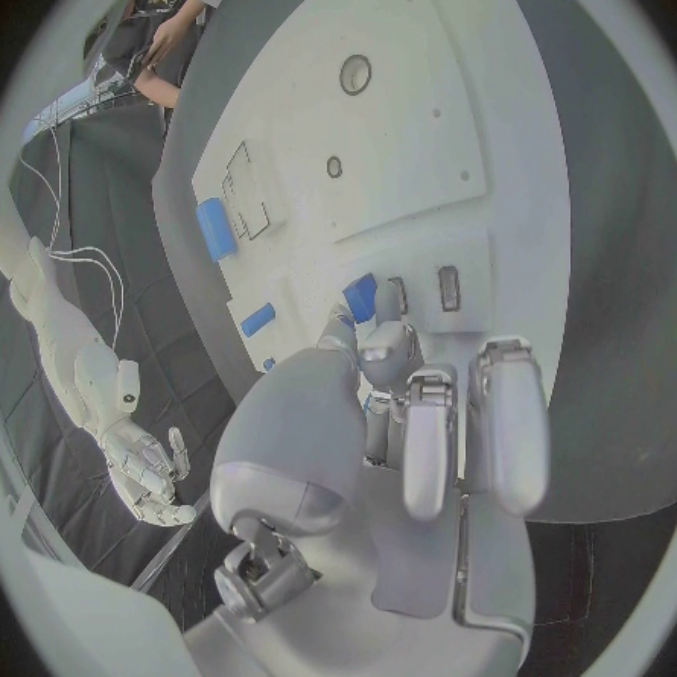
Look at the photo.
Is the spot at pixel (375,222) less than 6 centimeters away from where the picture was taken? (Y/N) N
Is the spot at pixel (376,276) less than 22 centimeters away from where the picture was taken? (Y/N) Y
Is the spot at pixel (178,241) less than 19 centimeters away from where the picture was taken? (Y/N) N
